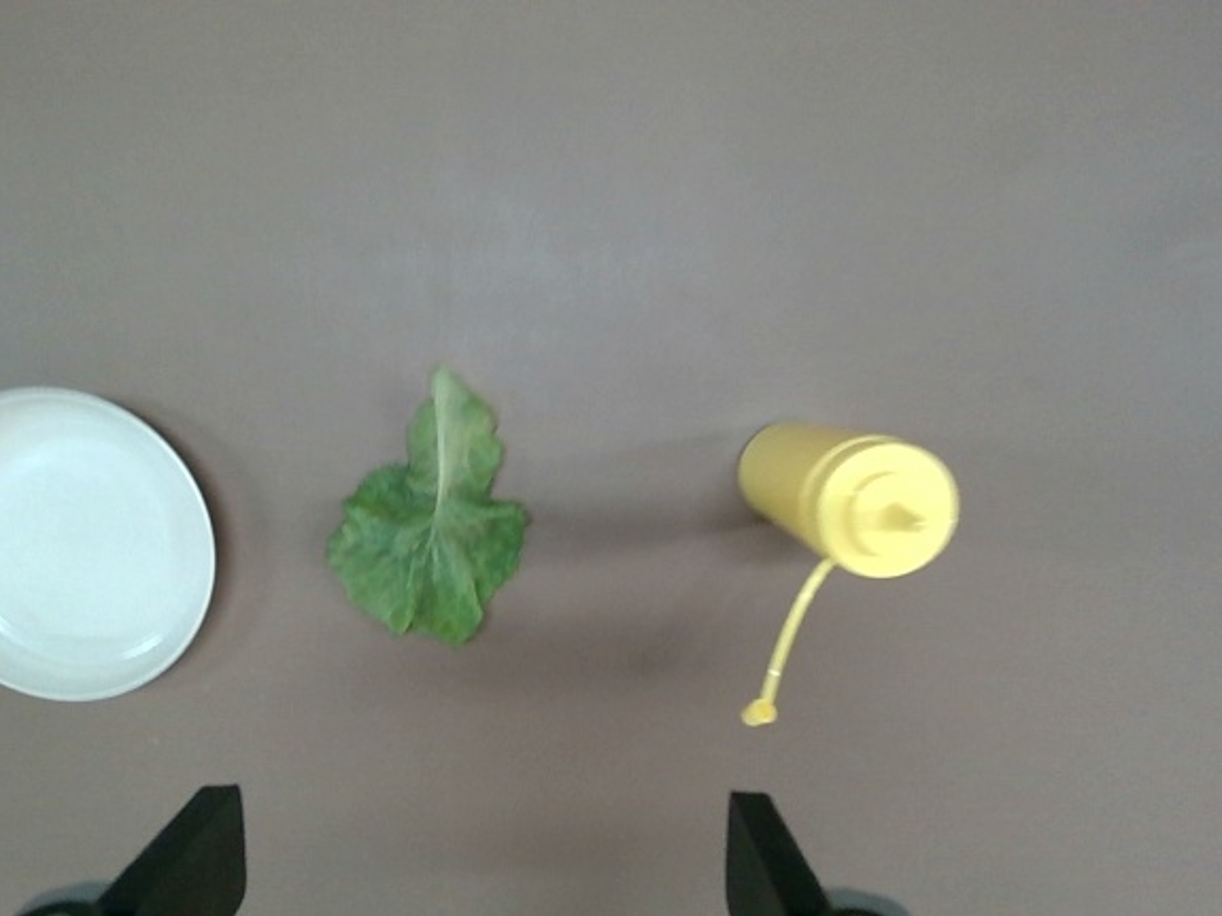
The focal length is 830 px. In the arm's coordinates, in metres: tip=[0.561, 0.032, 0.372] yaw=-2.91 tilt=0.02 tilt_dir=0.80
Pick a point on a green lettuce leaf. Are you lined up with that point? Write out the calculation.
Green lettuce leaf: at (421, 551)
Where the gripper would land: (533, 533)
Error right in the image ≈ -0.071 m
Error up in the image ≈ -0.009 m
Image right, in the arm's axes = (cos(yaw), sin(yaw)) = (cos(-2.91), sin(-2.91)) = (-0.973, -0.230)
Image up, in the arm's axes = (-sin(yaw), cos(yaw)) = (0.230, -0.973)
Move = error right × image right + error up × image up = -0.071 × (-0.973, -0.230) + (-0.009) × (0.230, -0.973) = (0.067, 0.025) m
Goal = tip + move = (0.561, 0.032) + (0.067, 0.025) = (0.628, 0.057) m
Length of the move = √(0.067² + 0.025²) = 0.072 m
Lined up (within 0.02 m)? 0.072 ≥ 0.02, so no
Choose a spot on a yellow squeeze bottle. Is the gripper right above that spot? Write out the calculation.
Yellow squeeze bottle: at (870, 500)
Where the gripper would land: (533, 533)
Error right in the image ≈ 0.152 m
Error up in the image ≈ 0.037 m
Image right, in the arm's axes = (cos(yaw), sin(yaw)) = (cos(-2.91), sin(-2.91)) = (-0.973, -0.230)
Image up, in the arm's axes = (-sin(yaw), cos(yaw)) = (0.230, -0.973)
Move = error right × image right + error up × image up = 0.152 × (-0.973, -0.230) + 0.037 × (0.230, -0.973) = (-0.139, -0.071) m
Goal = tip + move = (0.561, 0.032) + (-0.139, -0.071) = (0.422, -0.039) m
Length of the move = √((-0.139)² + (-0.071)²) = 0.156 m
Lined up (within 0.02 m)? 0.156 ≥ 0.02, so no
